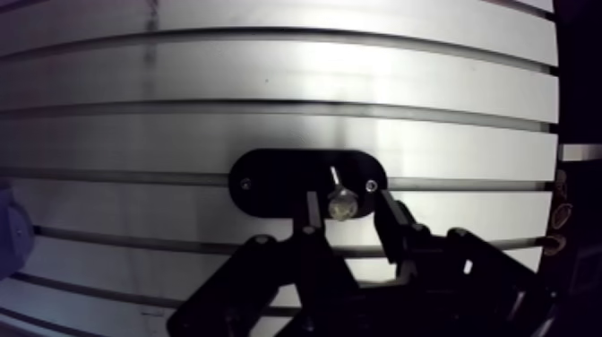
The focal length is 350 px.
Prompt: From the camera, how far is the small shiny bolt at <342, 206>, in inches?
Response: Approx. 7.0 inches.

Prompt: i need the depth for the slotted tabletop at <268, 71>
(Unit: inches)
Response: Approx. 8.7 inches.

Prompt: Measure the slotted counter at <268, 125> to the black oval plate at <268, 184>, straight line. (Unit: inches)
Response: Approx. 1.5 inches.

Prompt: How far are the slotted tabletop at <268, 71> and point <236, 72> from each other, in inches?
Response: Approx. 0.8 inches.

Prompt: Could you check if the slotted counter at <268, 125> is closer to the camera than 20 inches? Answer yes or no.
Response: Yes.

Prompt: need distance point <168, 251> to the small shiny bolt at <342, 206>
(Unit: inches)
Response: Approx. 5.4 inches.

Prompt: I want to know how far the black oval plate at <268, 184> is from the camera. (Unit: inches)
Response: Approx. 8.7 inches.

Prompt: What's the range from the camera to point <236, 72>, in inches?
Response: Approx. 8.7 inches.

